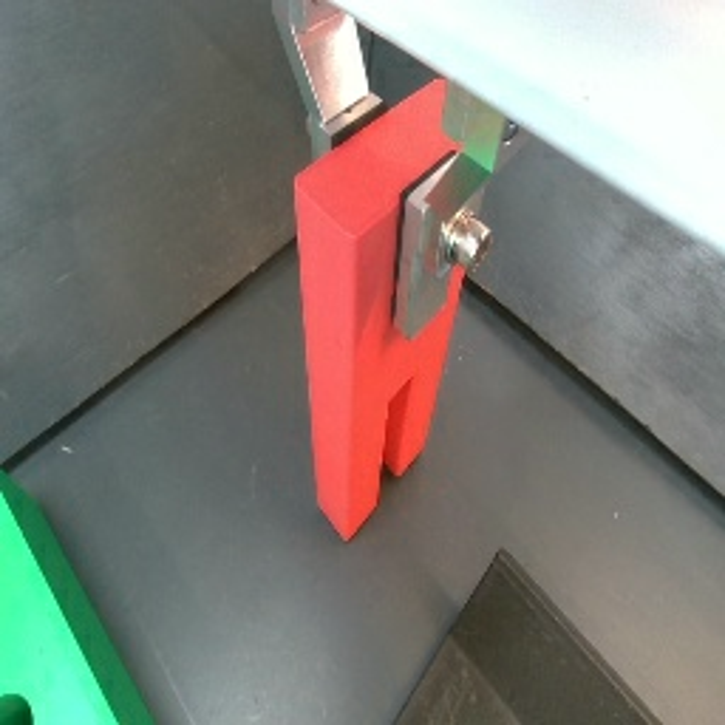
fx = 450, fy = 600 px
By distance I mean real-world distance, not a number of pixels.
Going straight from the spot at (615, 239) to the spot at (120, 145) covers 30 cm.
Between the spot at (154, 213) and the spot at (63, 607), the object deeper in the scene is the spot at (154, 213).
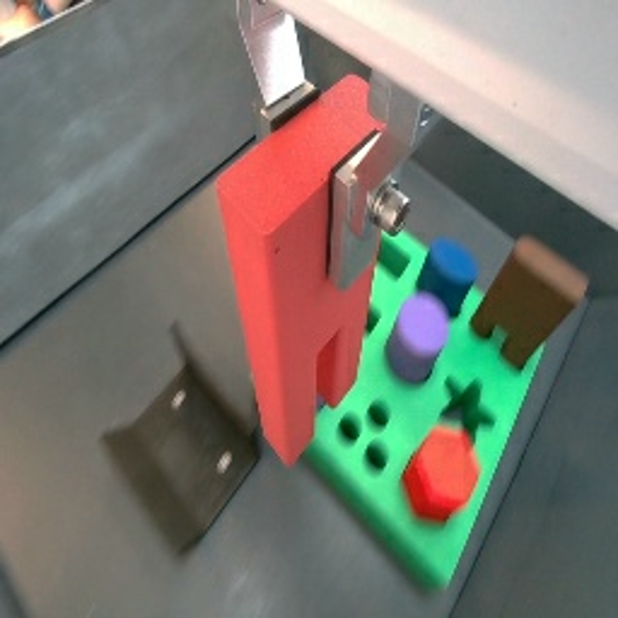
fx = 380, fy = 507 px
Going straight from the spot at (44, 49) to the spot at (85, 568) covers 45 cm.
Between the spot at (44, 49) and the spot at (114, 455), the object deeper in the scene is the spot at (44, 49).
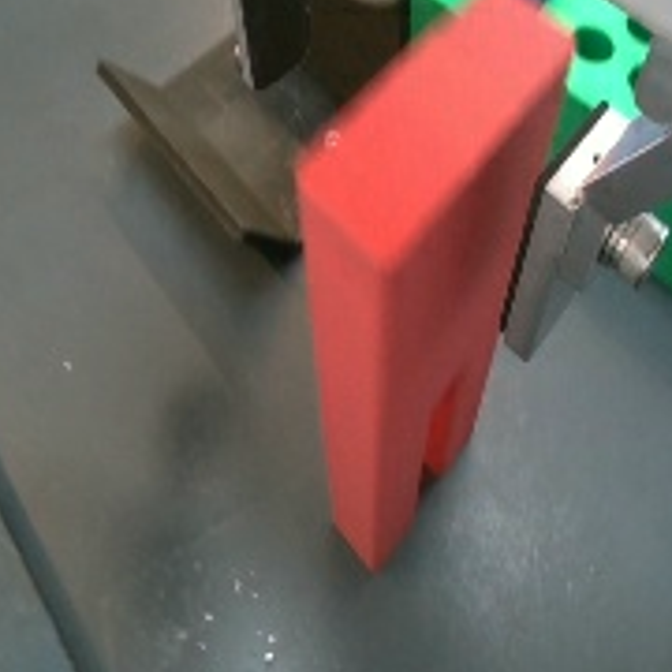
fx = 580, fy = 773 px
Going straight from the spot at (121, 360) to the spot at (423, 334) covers 18 cm.
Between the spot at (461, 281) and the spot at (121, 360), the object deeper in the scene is the spot at (121, 360).
